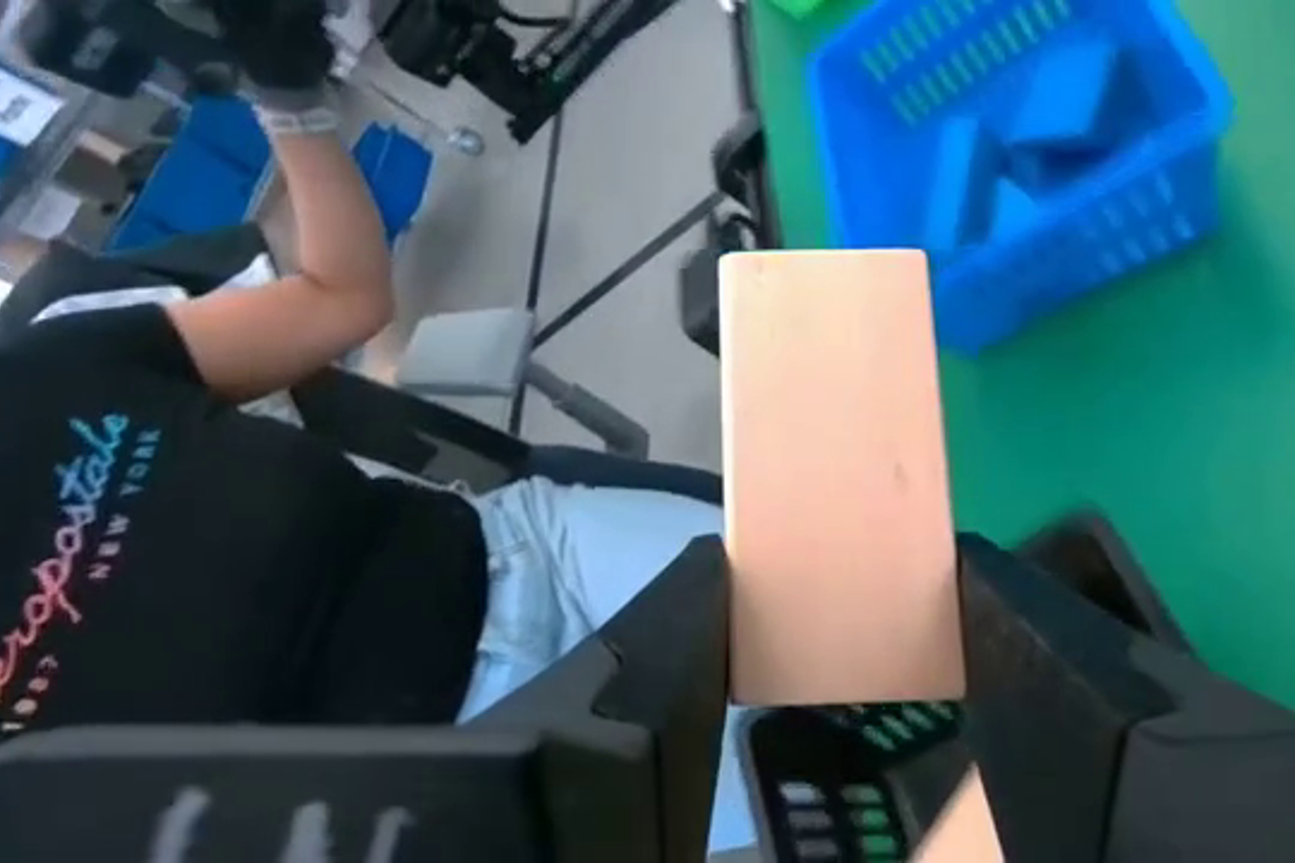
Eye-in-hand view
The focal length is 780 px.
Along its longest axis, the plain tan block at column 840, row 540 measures 56 millimeters.
